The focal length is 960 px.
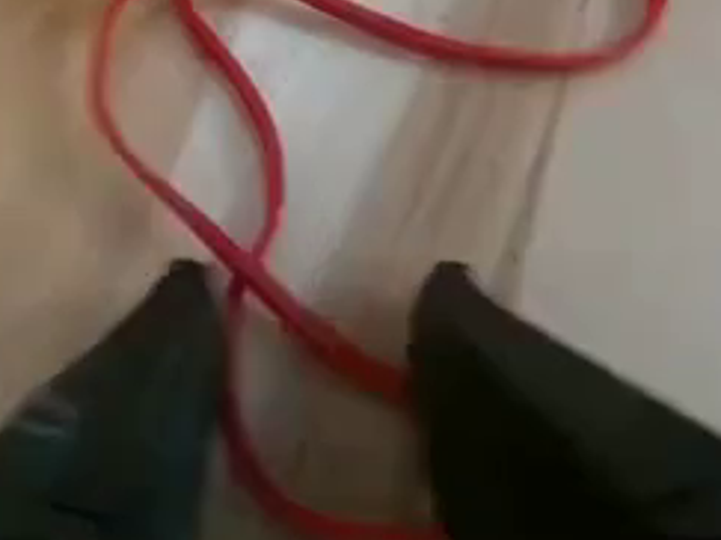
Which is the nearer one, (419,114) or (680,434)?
(680,434)

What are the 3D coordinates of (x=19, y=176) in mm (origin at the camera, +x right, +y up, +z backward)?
(-31, 8, -83)

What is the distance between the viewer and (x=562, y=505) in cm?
7.1

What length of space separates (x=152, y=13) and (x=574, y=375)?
0.169ft

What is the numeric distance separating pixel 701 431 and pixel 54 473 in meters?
0.05

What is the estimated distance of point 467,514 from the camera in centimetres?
8.2

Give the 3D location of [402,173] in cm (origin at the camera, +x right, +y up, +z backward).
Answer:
(0.4, 0.9, -9.4)

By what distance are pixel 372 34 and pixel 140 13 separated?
24mm

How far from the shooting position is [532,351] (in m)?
0.08

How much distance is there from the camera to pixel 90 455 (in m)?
0.07

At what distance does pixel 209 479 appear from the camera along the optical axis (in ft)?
0.27

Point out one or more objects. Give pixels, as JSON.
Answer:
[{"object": "red rubber band", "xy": [372, 22]}]

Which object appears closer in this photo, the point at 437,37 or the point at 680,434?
the point at 680,434

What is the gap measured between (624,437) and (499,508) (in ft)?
0.04

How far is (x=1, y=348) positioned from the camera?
7.8cm

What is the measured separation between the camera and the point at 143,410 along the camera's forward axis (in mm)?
71

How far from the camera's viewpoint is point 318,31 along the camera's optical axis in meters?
0.10
